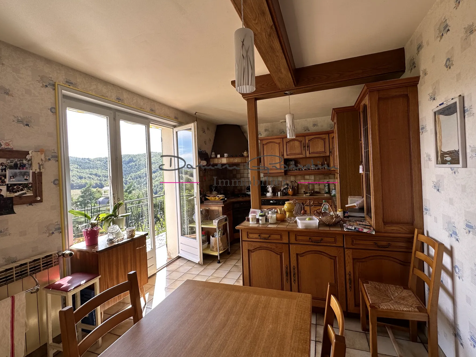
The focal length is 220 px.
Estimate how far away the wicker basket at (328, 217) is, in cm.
224.2
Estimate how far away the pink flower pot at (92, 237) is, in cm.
221.3
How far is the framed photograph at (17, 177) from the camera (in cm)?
178.7
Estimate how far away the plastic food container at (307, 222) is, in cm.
219.5
